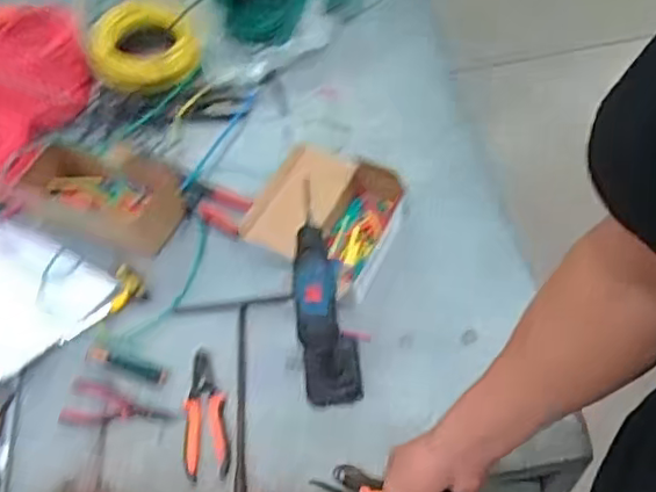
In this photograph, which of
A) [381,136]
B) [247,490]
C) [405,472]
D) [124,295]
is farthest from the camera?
[381,136]

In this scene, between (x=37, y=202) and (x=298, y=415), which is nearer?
(x=298, y=415)

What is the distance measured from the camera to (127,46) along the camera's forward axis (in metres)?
1.265

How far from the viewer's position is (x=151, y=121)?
3.886 feet

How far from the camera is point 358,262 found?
99.6cm

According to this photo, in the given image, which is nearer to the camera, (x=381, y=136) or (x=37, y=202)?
(x=37, y=202)

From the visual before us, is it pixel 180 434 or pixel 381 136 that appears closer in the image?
pixel 180 434

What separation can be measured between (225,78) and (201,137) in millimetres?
154

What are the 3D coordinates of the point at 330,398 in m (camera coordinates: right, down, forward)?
(0.003, 0.188, 0.886)

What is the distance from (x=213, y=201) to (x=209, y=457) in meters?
0.387

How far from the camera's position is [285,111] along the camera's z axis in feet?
3.926

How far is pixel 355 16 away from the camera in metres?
1.363

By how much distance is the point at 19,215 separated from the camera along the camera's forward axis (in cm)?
108.6

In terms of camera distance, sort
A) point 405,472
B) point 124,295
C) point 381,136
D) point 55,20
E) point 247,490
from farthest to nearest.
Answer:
point 55,20, point 381,136, point 124,295, point 247,490, point 405,472

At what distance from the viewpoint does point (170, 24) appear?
1.274m

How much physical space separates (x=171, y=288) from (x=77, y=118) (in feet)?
1.221

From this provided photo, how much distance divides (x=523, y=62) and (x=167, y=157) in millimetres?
1349

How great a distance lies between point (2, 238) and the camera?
3.644 ft

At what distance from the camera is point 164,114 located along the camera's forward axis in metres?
1.184

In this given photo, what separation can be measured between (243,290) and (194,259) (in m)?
0.092

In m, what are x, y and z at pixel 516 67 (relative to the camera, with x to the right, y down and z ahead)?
(0.574, -0.544, 2.136)

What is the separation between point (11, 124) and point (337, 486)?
841 mm

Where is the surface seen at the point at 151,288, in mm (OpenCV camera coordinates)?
(-250, 60, 1030)
